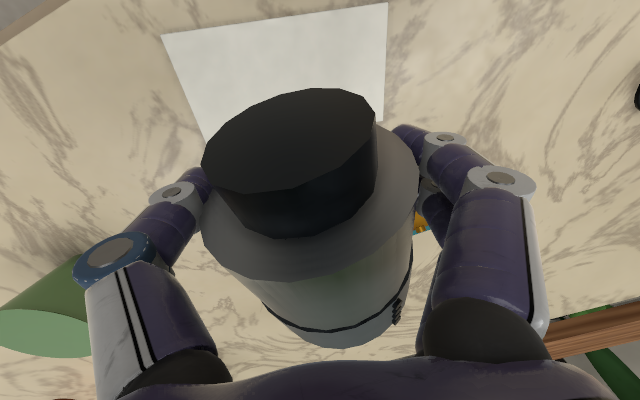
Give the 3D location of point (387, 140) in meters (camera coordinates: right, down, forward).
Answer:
(0.032, -0.028, 0.112)

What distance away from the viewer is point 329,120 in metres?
0.09

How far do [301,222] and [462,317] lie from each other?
0.167ft

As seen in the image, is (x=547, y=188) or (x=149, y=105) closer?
(x=149, y=105)

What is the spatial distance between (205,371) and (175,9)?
358 mm

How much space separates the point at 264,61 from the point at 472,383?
13.55 inches

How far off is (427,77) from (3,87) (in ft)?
1.80

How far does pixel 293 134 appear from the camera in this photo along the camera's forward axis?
0.282ft

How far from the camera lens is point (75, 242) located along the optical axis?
44.6 centimetres

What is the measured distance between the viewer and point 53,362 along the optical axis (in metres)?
0.70

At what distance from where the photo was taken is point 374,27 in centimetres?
28.6

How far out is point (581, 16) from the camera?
0.993ft

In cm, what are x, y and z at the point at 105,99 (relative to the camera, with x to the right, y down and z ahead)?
(-28.4, -13.3, 31.0)

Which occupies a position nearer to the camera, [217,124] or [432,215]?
[432,215]

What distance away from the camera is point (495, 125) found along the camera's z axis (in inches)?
15.01

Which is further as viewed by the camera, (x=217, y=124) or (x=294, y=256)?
(x=217, y=124)

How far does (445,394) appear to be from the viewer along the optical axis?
29 mm

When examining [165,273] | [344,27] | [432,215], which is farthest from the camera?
[344,27]

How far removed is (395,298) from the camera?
12.0cm

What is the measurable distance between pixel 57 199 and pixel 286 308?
1.687 feet

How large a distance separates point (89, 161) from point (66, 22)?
0.596ft

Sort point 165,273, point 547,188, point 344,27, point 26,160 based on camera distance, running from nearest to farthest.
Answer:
point 165,273 < point 344,27 < point 26,160 < point 547,188

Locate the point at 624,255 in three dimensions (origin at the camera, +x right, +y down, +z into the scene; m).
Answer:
(0.830, 0.151, 0.639)
